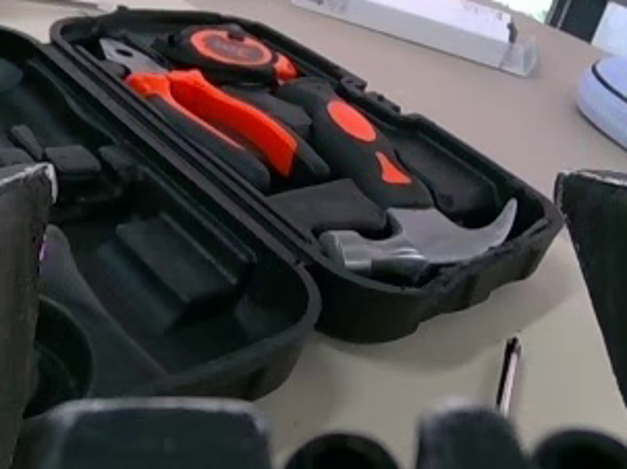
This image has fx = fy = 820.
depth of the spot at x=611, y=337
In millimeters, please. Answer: 95
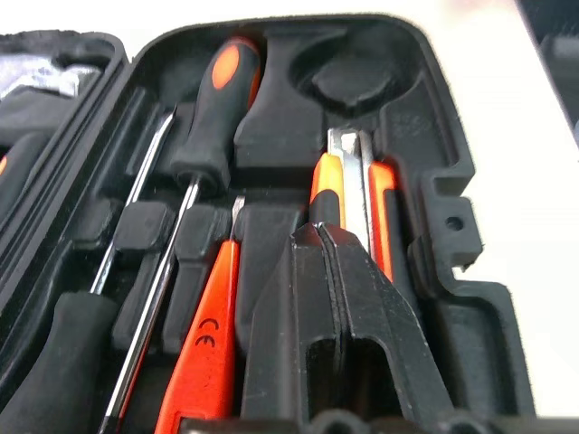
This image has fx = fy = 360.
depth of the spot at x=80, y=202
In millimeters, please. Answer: 131
